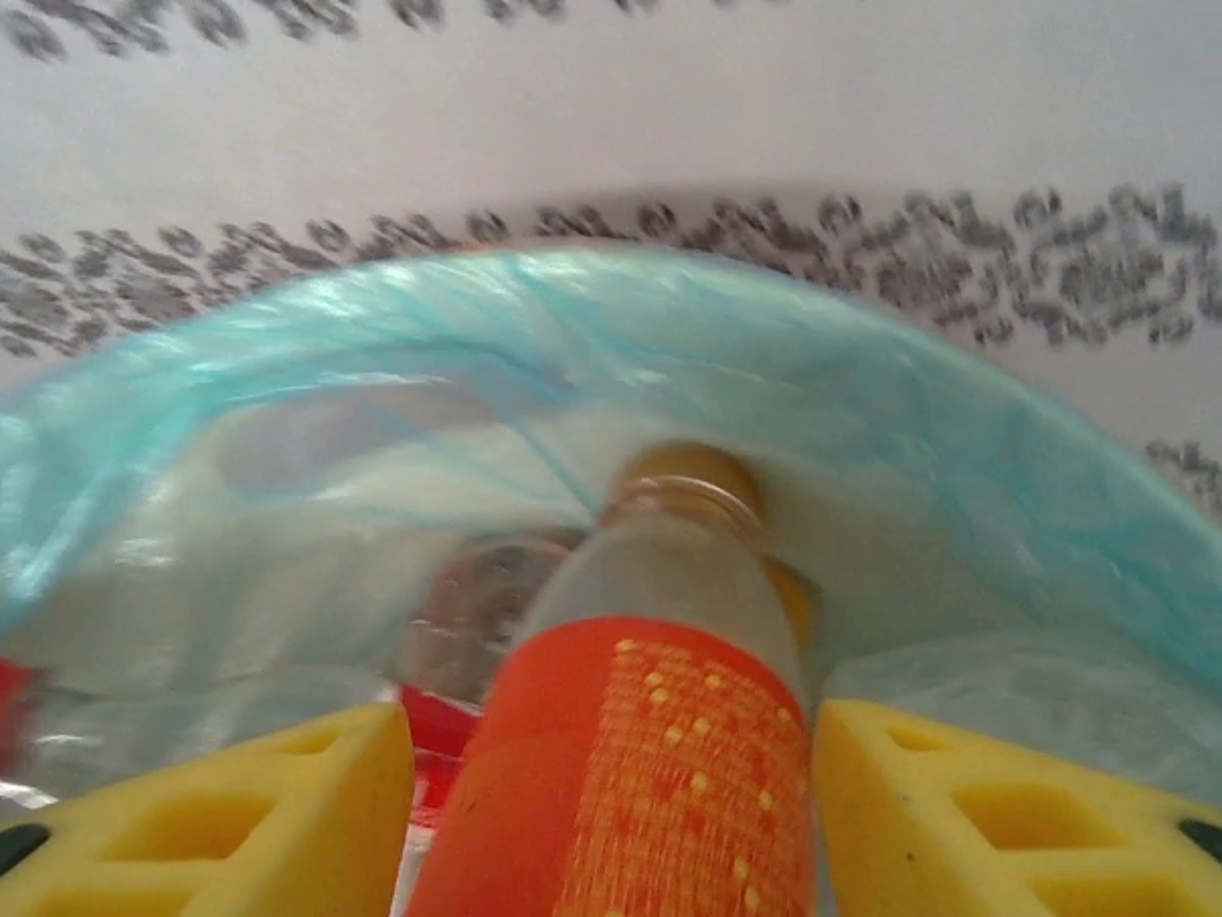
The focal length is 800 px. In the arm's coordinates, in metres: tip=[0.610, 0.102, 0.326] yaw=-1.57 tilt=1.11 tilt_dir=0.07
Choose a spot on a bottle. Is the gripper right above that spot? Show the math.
Bottle: pixel (634, 776)
Where the gripper would land: (633, 778)
Offset right in the picture ≈ 0.000 m
Offset up in the picture ≈ 0.001 m
Picture right, in the arm's axes = (cos(yaw), sin(yaw)) = (cos(-1.57), sin(-1.57)) = (0.001, -1.000)
Picture up, in the arm's axes = (-sin(yaw), cos(yaw)) = (1.000, 0.001)
Move = offset right · picture right + offset up · picture up = 0.000 · (0.001, -1.000) + 0.001 · (1.000, 0.001) = (0.001, 0.000) m
Target = tip + move = (0.610, 0.102) + (0.001, 0.000) = (0.611, 0.102) m
Distance to move = √(0.001² + 0.000²) = 0.001 m
Lined up (within 0.02 m)? 0.001 < 0.02, so yes
